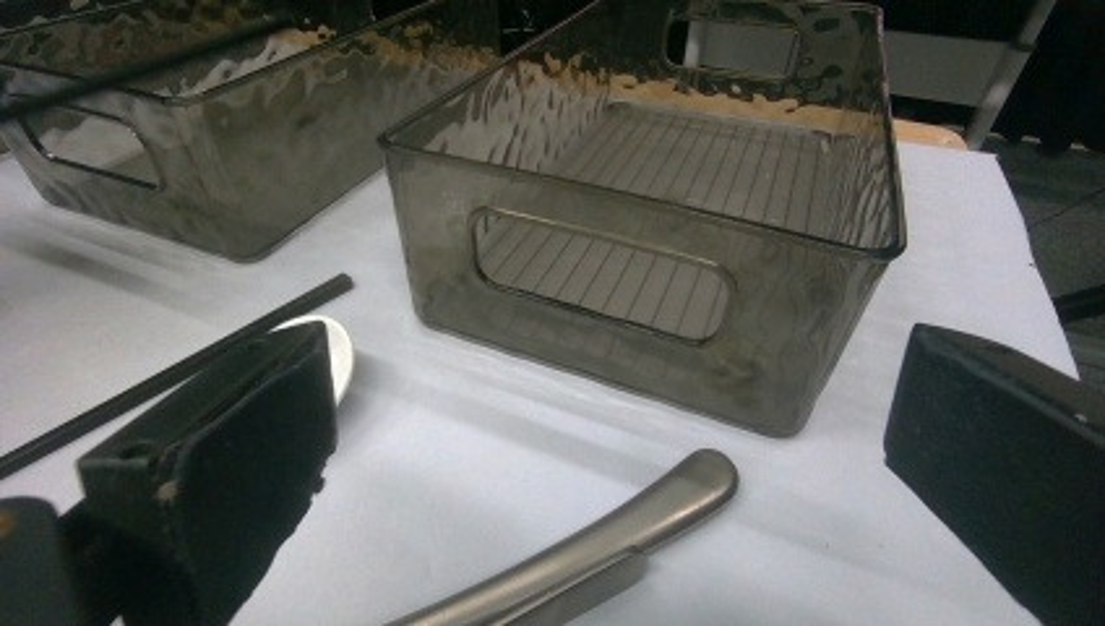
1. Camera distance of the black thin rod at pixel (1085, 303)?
about 1053 mm
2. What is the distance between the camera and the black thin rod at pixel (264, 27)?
about 393 mm
